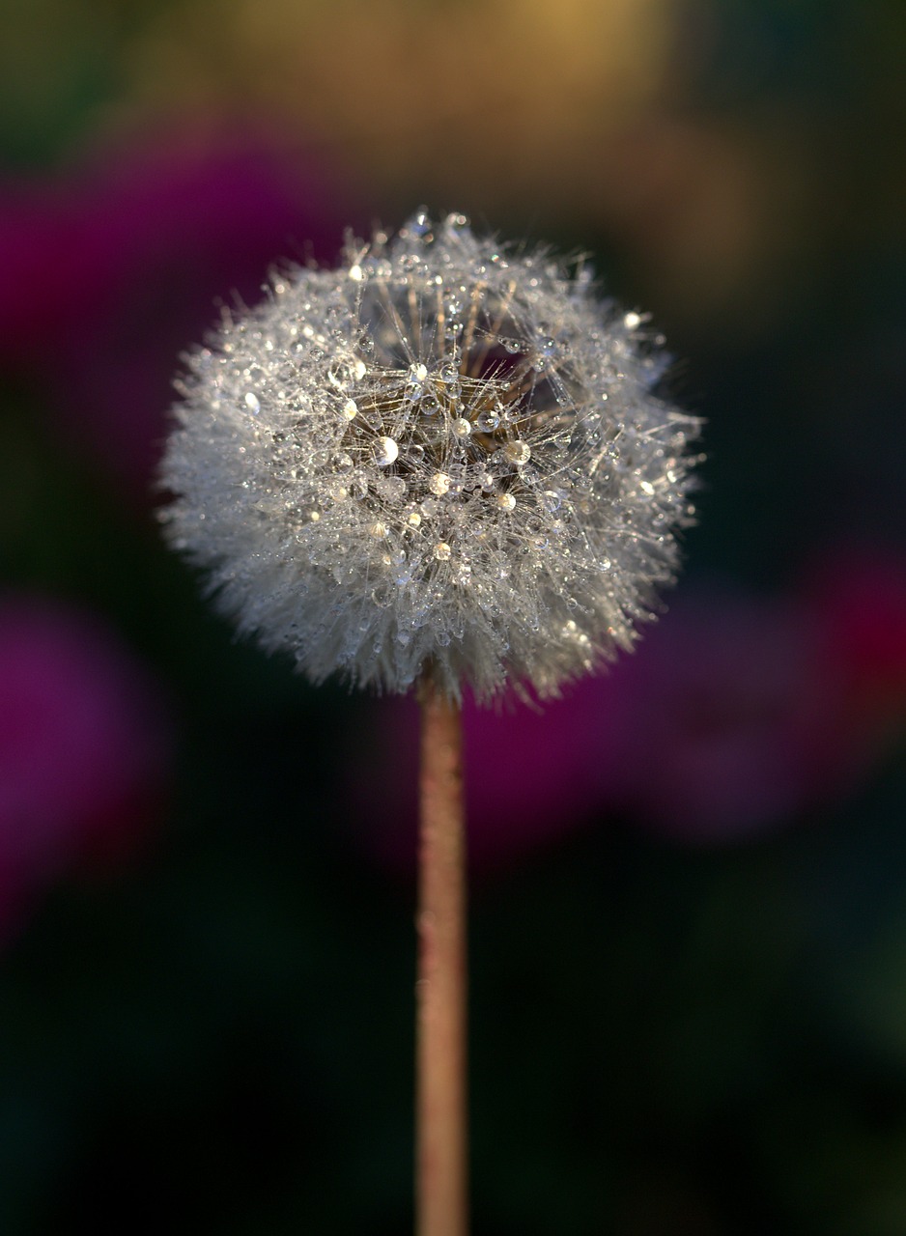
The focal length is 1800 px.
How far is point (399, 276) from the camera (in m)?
0.143
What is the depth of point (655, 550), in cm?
14.4
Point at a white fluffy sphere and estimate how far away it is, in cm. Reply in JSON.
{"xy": [433, 467], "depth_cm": 13.0}
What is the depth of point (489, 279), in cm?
14.5
